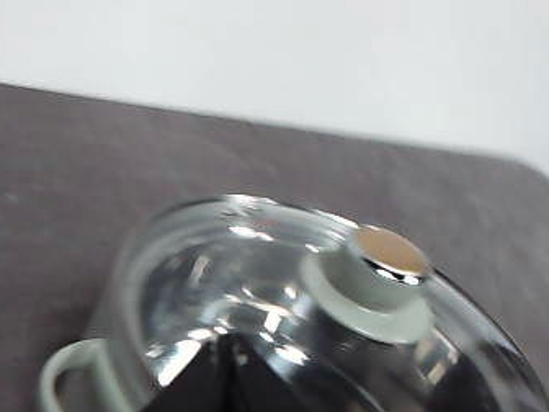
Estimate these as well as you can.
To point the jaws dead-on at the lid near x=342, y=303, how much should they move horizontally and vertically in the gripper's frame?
right by 5.4 cm, down by 9.1 cm
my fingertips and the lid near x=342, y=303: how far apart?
22.2 cm
